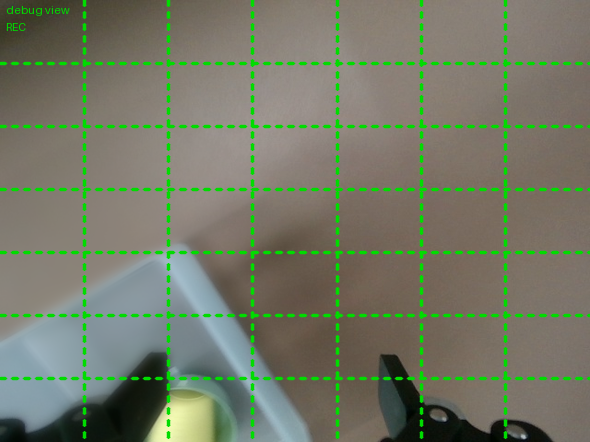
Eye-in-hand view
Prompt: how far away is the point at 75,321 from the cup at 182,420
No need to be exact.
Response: 17 centimetres

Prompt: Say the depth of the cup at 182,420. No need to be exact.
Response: 41 centimetres

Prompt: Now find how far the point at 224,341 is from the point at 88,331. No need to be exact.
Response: 19 centimetres

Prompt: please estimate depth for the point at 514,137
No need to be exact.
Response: 43 centimetres

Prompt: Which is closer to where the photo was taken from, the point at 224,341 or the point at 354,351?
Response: The point at 224,341

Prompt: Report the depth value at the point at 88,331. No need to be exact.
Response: 43 centimetres

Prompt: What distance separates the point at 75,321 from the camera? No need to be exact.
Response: 42 centimetres

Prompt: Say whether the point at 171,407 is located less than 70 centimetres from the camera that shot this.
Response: Yes

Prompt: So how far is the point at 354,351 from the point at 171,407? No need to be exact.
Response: 23 centimetres

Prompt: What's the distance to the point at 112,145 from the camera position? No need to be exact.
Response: 39 centimetres

